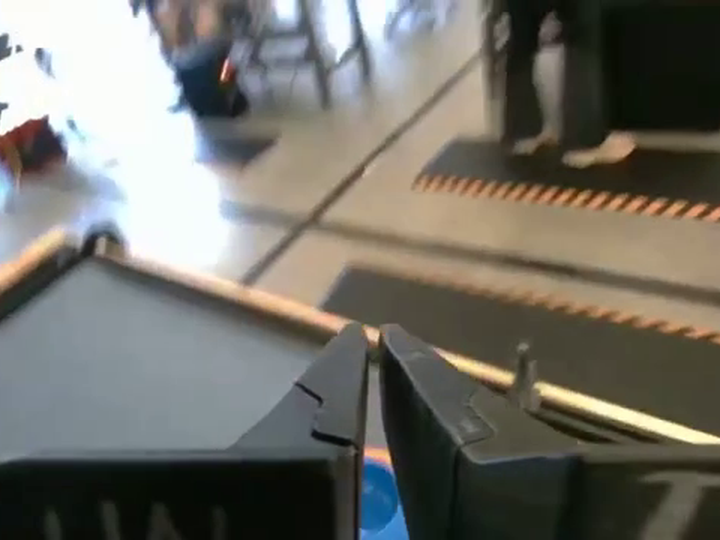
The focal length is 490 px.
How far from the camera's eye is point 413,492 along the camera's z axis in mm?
80

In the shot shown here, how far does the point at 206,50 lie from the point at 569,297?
114.43 inches

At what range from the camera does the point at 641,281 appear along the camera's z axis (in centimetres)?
178.4

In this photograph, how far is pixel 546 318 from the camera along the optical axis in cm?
171.8

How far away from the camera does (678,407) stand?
1.380 metres

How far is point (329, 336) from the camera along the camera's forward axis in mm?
613

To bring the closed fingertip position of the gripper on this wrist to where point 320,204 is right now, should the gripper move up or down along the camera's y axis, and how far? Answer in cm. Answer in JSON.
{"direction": "up", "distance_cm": 36.4}

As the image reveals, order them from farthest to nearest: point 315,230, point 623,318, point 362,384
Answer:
point 315,230, point 623,318, point 362,384

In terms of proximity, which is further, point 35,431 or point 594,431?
point 35,431

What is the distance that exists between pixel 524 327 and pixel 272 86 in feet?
9.234

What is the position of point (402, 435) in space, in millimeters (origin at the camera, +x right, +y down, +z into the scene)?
(7, 29, 84)

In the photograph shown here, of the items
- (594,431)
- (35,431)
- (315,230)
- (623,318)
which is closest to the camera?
(594,431)

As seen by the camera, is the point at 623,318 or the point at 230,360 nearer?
the point at 230,360

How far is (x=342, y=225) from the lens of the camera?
2466mm

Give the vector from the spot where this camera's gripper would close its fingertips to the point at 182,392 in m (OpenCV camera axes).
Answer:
(-0.225, 0.132, 0.479)

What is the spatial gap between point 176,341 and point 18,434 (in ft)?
0.738

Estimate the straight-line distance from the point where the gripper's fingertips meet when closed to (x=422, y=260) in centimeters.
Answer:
205.0

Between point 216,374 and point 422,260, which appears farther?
point 422,260

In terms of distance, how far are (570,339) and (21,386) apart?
4.994ft

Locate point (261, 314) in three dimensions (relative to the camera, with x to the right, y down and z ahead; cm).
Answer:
(-13.9, 6.2, 68.2)

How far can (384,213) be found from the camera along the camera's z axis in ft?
8.123

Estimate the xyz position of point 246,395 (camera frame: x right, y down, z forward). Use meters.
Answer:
(-0.132, 0.146, 0.560)

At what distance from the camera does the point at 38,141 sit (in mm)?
3212

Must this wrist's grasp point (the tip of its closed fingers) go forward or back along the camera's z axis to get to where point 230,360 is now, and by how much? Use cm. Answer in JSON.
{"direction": "forward", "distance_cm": 51.0}

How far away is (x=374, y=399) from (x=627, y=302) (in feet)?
4.946

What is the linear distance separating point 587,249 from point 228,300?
164.8 cm

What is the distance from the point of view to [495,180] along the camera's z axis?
8.276 ft
